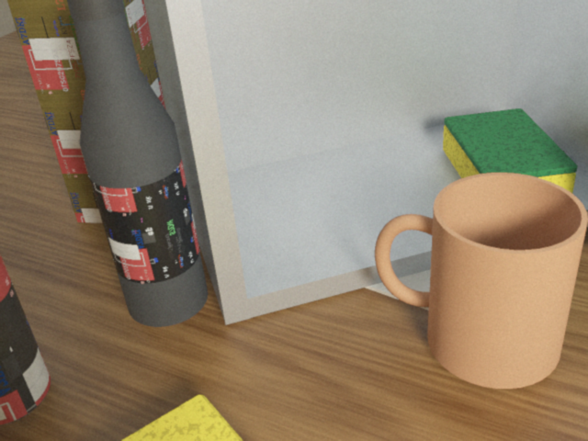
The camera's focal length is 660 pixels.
(1) How far back from the lens is the mug at column 491, row 288? (Unit: cm)
Solution: 35.6 centimetres
(2) How much is the distance from the bottle at column 136, row 173 to the mug at column 491, row 288? (Unit: cm)
Solution: 21.7 centimetres
(3) What's the distance from my viewpoint to the sponge at column 505, row 147? (Unit: cm)
Solution: 53.5 centimetres
(4) Could you tell me how far apart the spot at pixel column 549, row 249 and the sponge at column 505, row 147 really are? (Unit: cm)
Solution: 21.3 centimetres
(5) From where this photo was taken, how far away is the bottle at column 136, row 173? (Unit: cm)
Solution: 40.0 centimetres
(6) Which is the far one, the spot at pixel column 362, row 44 or the spot at pixel column 440, row 322?
Solution: The spot at pixel column 362, row 44
